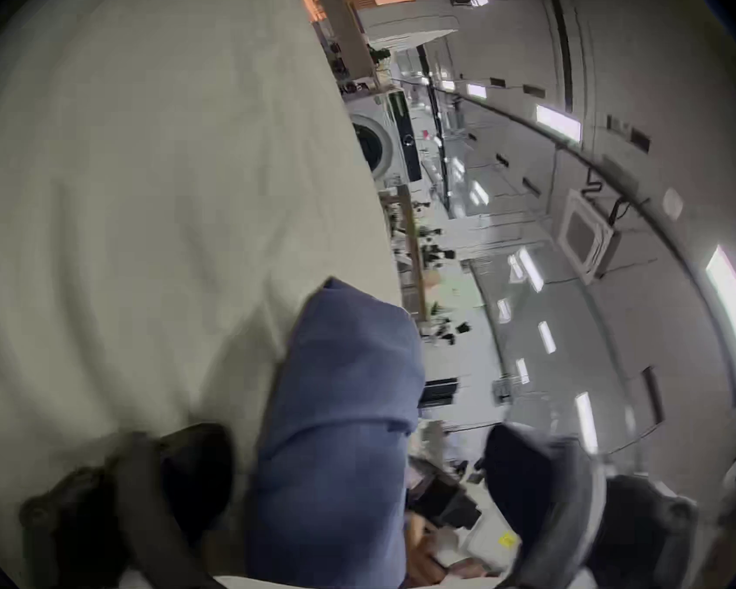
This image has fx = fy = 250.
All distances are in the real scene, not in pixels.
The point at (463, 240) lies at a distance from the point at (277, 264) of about 7340 millimeters.
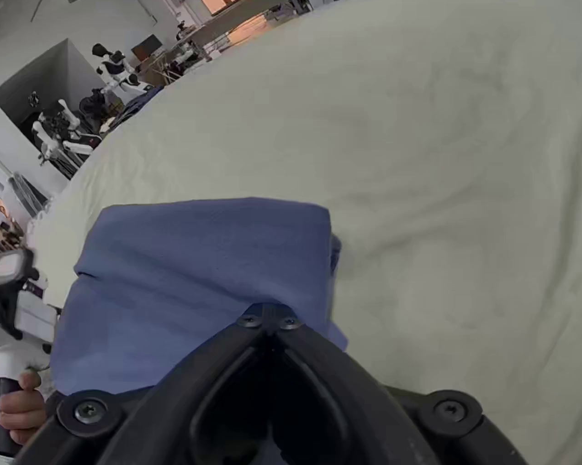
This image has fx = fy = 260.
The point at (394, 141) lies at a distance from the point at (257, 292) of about 141 millimeters.
